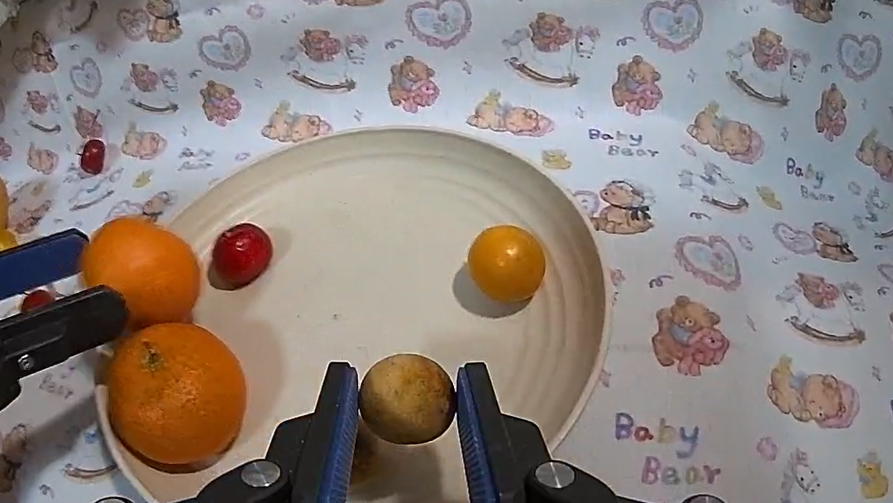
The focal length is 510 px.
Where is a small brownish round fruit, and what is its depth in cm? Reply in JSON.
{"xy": [408, 398], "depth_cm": 11.4}
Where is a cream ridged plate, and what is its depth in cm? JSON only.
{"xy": [573, 218], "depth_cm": 18.4}
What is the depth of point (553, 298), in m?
0.177
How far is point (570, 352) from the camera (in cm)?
15.7
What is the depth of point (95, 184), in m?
0.324
